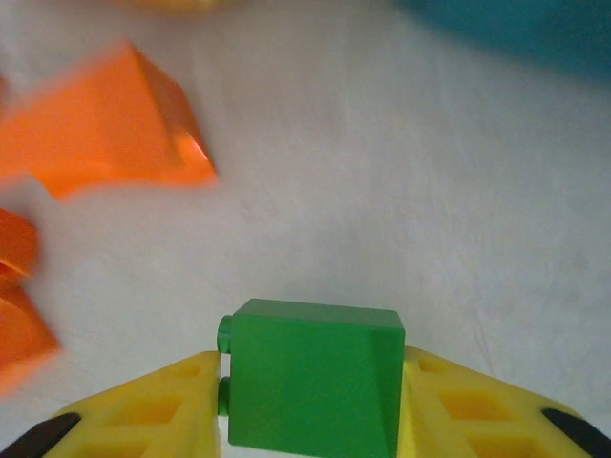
Question: Distance from camera to pixel 118,246: does it exceed 80 millimetres?
Answer: Yes

Question: Please estimate how far pixel 287,120 lies from pixel 378,14. Answer in mm. Roughly is fine.
Answer: 47

Question: Pixel 152,348 and pixel 163,39: distance, in mm? Roughly is fine.
Answer: 115

